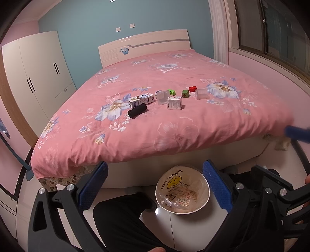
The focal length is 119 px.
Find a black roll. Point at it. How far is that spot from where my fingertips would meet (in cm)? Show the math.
Where the fingertips would meet: at (156, 159), depth ≈ 13.1 cm
Black roll: at (137, 110), depth ≈ 48.6 cm
Forward = object depth - fingertip depth = 48.6 - 13.1 = 35.5 cm
Right of the fingertips ≈ -7.9 cm
Down from the fingertips ≈ -10.8 cm
Total distance = sqrt(forward^2 + right^2 + down^2) = sqrt(35.5^2 + (-7.9)^2 + (-10.8)^2) = 37.9 cm
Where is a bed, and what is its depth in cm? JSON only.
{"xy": [174, 136], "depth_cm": 37.9}
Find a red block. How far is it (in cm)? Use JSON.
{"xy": [192, 89], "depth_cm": 57.3}
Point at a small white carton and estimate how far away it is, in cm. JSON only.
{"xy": [174, 103], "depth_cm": 45.5}
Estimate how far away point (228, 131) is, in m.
0.371
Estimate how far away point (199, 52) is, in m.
1.972
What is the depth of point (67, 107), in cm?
78.3
